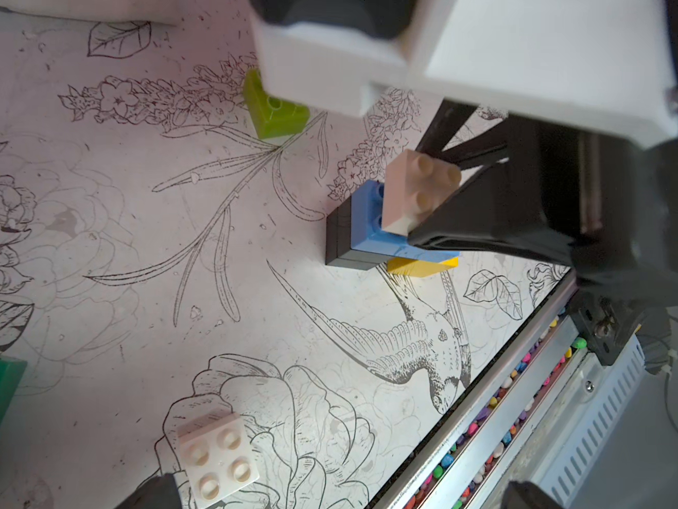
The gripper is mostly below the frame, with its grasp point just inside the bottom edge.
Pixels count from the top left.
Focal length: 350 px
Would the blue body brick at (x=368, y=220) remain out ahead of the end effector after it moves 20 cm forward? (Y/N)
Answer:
N
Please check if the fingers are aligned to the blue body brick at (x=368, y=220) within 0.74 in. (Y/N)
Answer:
N
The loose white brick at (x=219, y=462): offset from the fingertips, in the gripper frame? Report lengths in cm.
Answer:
It's 6.2 cm to the left, 5.5 cm down and 5.8 cm forward.
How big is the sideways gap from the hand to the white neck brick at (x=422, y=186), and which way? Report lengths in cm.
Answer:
That's 3.6 cm to the right.
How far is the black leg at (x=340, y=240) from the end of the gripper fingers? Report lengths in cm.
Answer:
I'd put it at 14.6 cm.
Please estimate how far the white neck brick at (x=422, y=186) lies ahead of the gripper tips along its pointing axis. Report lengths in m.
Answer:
0.101 m along the approach axis.
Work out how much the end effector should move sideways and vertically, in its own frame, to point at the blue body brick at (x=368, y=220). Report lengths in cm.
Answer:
In the tool frame, pointing the fingers straight at the blue body brick at (x=368, y=220) calls for a shift of 1.3 cm to the right and 4.3 cm up.
